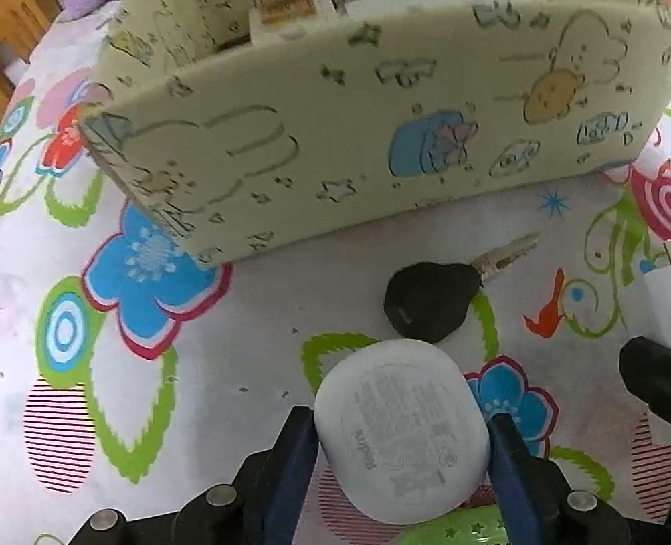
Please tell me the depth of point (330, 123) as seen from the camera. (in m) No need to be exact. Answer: 0.11 m
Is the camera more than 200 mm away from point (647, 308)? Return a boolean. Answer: false
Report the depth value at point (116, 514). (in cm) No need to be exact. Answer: 7 cm
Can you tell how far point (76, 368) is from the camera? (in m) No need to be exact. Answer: 0.17 m
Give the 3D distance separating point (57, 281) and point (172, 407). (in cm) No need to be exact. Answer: 11 cm
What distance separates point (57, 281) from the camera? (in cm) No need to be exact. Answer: 19 cm
